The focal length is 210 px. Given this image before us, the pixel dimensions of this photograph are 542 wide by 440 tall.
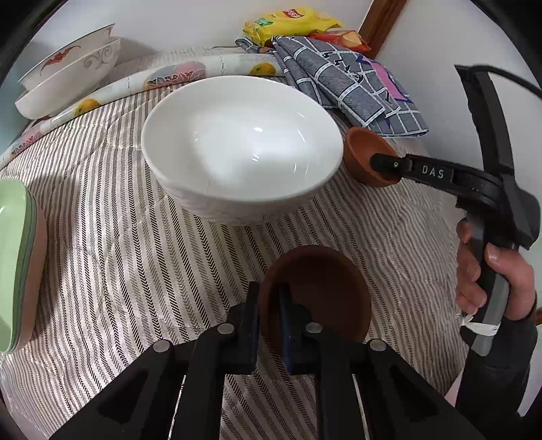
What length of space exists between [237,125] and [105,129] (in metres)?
0.154

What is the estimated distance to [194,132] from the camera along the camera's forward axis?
0.134 m

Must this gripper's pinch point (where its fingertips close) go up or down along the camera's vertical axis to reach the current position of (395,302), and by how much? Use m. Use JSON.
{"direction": "down", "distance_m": 0.023}

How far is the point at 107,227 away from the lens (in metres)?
0.120

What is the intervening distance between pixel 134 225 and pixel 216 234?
0.061 metres

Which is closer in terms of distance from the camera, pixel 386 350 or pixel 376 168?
pixel 386 350

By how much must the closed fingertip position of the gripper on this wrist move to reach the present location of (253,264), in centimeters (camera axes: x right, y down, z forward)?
(-0.9, -1.5, 0.6)

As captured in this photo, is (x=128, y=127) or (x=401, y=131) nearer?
(x=128, y=127)

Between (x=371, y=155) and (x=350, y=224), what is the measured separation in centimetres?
9.5

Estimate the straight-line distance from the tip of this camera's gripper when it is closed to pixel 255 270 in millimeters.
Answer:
15

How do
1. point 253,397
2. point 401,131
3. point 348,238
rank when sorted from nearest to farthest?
point 253,397
point 348,238
point 401,131

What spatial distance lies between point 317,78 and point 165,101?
183 millimetres

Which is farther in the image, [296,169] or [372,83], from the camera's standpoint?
[372,83]

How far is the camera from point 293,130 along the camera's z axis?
14.1 cm

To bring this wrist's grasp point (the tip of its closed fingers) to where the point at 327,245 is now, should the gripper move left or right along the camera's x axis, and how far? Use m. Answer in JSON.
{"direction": "right", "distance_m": 0.046}

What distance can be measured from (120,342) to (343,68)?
15.73 inches

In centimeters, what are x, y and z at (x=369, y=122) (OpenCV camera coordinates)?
(11.0, -12.3, 18.2)

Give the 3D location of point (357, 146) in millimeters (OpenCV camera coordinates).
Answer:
(95, -95, 193)

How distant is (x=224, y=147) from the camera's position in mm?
151

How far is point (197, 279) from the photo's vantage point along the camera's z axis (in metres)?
0.125

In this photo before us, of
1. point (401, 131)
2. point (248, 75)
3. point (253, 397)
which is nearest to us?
point (253, 397)

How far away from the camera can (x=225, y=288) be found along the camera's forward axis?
4.97 inches

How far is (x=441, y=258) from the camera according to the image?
188mm

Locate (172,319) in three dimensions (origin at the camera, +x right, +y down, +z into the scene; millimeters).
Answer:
(-59, 51, 111)

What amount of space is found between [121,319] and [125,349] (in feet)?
0.065

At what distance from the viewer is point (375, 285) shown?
5.98 inches

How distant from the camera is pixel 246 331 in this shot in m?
0.078
